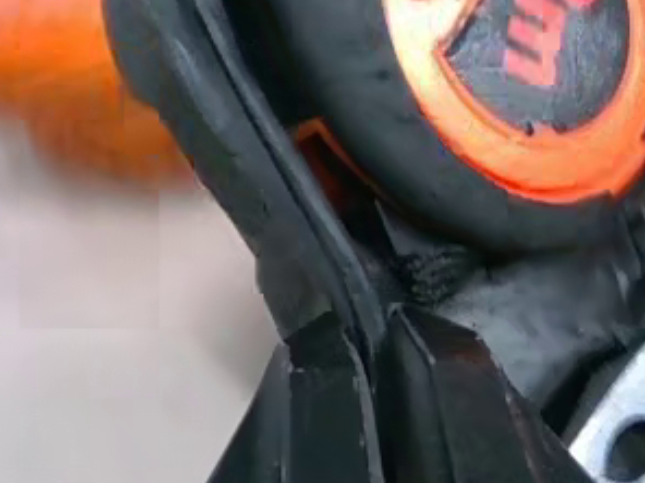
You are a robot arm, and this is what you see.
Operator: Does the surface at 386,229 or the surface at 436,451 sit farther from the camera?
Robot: the surface at 386,229
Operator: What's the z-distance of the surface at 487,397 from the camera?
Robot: about 7.5 centimeters
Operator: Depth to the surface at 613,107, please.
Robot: about 10.9 centimeters
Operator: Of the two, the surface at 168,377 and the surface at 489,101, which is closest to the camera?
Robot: the surface at 489,101
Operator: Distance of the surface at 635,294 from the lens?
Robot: about 11.2 centimeters
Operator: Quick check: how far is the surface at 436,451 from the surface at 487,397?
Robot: about 0.8 centimeters
